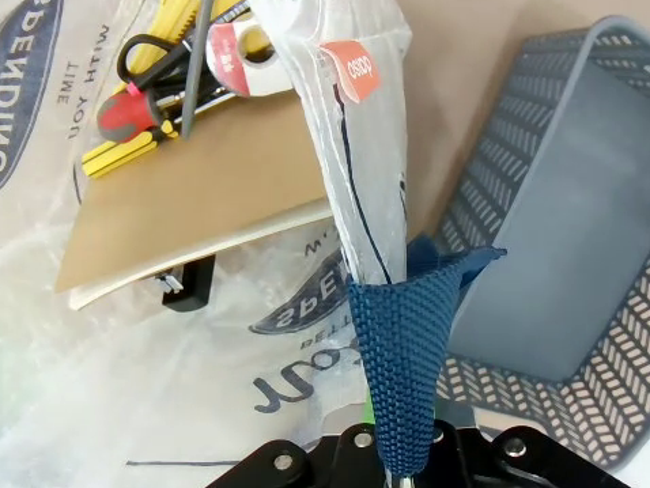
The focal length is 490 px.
pixel (585, 359) distance from lens: 16.8 inches
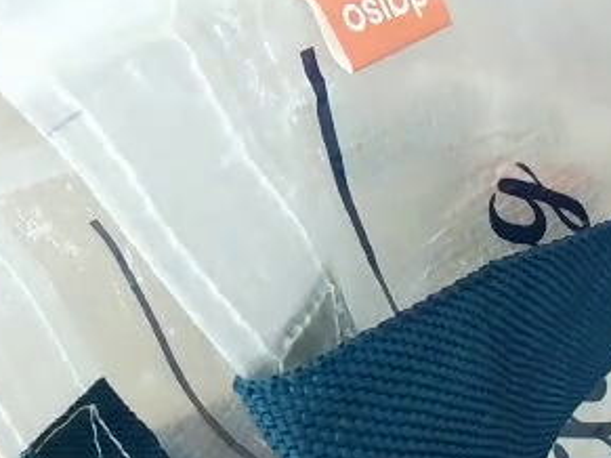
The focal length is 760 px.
pixel (588, 261) distance from lens: 4.4 inches
